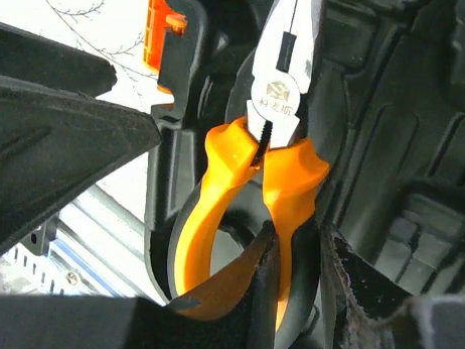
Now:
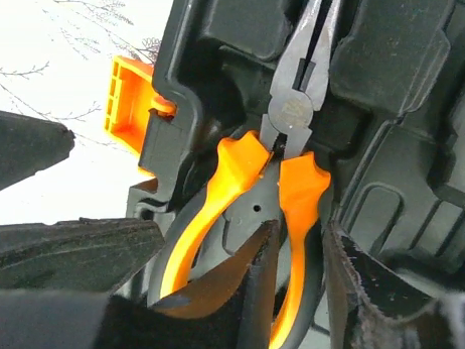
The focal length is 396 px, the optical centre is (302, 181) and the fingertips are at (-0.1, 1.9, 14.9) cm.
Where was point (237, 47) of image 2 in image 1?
out of view
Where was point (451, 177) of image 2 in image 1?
[461, 83]
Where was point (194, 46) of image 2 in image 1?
out of view
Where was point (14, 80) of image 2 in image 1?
[79, 20]
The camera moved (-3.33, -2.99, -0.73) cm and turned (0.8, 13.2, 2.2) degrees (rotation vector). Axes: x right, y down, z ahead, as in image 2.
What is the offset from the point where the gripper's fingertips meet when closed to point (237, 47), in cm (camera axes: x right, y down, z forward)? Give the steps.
Same point in image 1: out of view, so can't triangulate
Depth ~ 13.6 cm
Right of the camera = (x - centre x) * depth / focal length = (237 - 302) * 13.6 / 396 = -2.2 cm
Down from the camera = (y - centre y) * depth / focal length = (47 - 181) * 13.6 / 396 = -4.6 cm
Offset = (right, down, depth) - fingertips = (-2.2, -4.6, 13.6) - (-0.1, 1.9, 14.9) = (-2.1, -6.5, -1.3) cm
Between the fingers? no
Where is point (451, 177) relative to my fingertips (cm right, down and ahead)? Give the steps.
Same point in image 1: (461, 83)
Lens distortion: small
Without the rotation = (461, 83) rotated by (-0.8, -13.2, -2.2) degrees = (359, 91)
Shift in x = 359 - 451 = -92 px
Pixels from centre = 359 - 302 = 57 px
Depth = (focal length * move right - pixels from centre * move ahead) / shift = (396 * (-3.33) - 57 * (-0.73)) / (-92) = (-1318.68 - (-41.61)) / (-92) = -1277.07 / (-92) = 13.9 cm
Right of the camera = (x - centre x) * depth / focal length = (451 - 302) * 13.9 / 396 = 5.2 cm
Down from the camera = (y - centre y) * depth / focal length = (177 - 181) * 13.9 / 396 = -0.1 cm
Offset = (right, down, depth) - fingertips = (5.2, -0.1, 13.9) - (-0.1, 1.9, 14.9) = (5.3, -2.0, -1.0) cm
Between the fingers? no
